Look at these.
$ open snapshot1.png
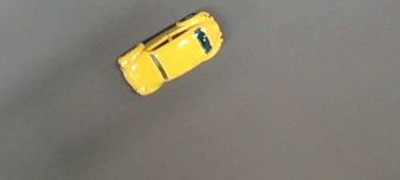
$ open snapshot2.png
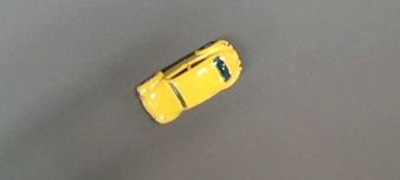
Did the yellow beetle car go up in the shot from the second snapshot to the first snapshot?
Yes
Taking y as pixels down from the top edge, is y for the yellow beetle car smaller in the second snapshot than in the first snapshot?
No
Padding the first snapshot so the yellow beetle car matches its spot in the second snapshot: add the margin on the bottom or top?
Top
